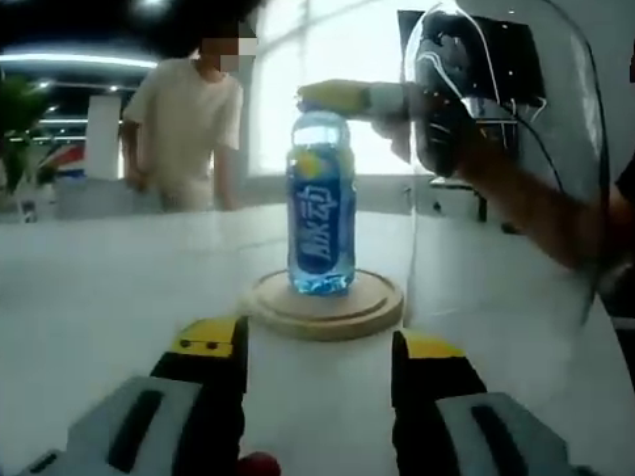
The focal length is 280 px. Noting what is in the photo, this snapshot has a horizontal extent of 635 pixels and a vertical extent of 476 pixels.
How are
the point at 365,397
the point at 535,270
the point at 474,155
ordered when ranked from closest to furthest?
1. the point at 365,397
2. the point at 474,155
3. the point at 535,270

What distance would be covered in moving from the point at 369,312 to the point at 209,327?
17.9 cm

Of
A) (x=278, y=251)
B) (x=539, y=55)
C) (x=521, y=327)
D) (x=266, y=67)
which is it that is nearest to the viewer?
(x=521, y=327)

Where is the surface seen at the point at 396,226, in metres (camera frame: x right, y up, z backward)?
(0.235, 0.032, -0.803)

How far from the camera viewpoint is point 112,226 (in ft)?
2.404

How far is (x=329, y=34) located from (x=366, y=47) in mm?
391

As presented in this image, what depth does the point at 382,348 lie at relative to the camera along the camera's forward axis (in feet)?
0.699

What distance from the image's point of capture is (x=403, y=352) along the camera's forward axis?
0.095 m

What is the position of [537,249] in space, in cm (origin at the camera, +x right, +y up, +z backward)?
(46.5, -4.2, -45.9)

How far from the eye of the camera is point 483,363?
0.170 m

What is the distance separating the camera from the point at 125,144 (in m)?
0.939

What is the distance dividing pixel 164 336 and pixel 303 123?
0.784 feet

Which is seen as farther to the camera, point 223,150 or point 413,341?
point 223,150

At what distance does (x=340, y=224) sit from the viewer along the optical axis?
26.9cm

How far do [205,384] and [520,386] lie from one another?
0.628 feet

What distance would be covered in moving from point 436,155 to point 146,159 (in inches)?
45.26

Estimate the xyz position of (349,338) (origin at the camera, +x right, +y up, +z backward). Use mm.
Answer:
(27, -88, -230)

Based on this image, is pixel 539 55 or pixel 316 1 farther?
pixel 316 1

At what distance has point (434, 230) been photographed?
734mm

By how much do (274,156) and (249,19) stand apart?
1.782 metres

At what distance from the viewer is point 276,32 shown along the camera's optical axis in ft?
6.654

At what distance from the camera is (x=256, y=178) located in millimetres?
2399

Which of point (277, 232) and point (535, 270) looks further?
point (277, 232)
